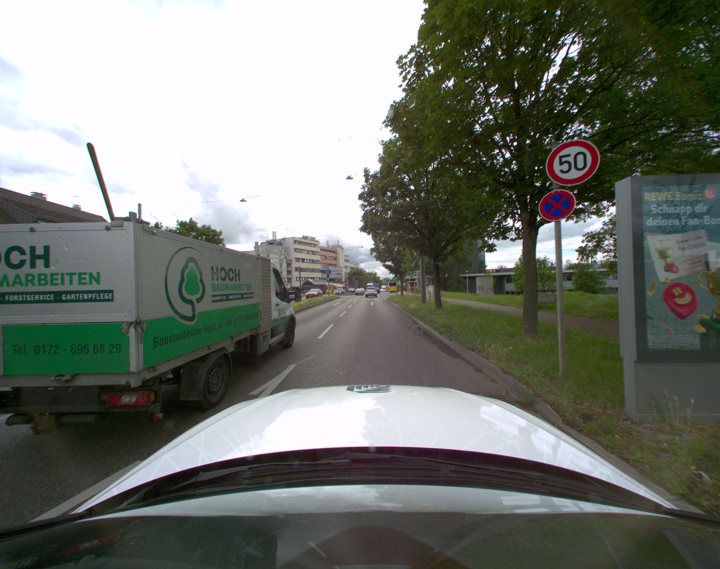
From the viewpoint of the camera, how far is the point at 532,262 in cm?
619

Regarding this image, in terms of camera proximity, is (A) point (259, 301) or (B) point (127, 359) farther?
(A) point (259, 301)

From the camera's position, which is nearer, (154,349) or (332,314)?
(154,349)

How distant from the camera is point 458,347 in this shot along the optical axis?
6.12 meters

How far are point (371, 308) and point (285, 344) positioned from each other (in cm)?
1232

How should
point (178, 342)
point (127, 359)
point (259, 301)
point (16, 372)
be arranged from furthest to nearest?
point (259, 301), point (178, 342), point (127, 359), point (16, 372)

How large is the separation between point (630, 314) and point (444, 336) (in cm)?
451

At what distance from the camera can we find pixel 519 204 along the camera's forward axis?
6.50 m

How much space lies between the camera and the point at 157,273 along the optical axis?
8.07 ft

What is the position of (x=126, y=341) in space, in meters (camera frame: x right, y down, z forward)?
(-1.86, 0.45, 2.10)

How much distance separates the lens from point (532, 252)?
20.6ft

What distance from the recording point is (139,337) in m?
2.22

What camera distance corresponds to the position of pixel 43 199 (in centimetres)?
159

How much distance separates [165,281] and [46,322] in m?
1.04

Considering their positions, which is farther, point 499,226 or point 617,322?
point 499,226

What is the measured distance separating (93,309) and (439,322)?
27.8 ft

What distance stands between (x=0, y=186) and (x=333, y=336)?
7.30 metres

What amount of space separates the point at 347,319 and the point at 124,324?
1077cm

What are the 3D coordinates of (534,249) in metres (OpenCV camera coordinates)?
(3.95, -0.78, 6.29)

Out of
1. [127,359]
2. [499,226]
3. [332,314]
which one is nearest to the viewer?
[127,359]

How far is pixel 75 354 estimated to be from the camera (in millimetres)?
1717

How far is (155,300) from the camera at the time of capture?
2.39 m

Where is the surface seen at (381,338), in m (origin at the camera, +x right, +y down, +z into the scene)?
(0.48, 1.58, 7.74)
